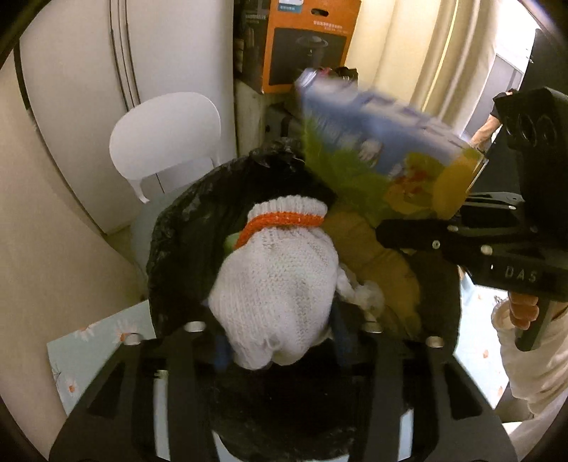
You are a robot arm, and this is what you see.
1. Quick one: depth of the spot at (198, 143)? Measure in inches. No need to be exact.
around 28 inches
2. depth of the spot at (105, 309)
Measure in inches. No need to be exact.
around 20 inches
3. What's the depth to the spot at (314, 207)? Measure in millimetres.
around 104 millimetres
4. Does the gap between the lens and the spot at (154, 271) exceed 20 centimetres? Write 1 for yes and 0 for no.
0
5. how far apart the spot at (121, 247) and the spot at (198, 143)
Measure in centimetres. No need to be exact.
around 90 centimetres
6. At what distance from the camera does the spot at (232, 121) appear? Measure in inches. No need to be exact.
around 43 inches
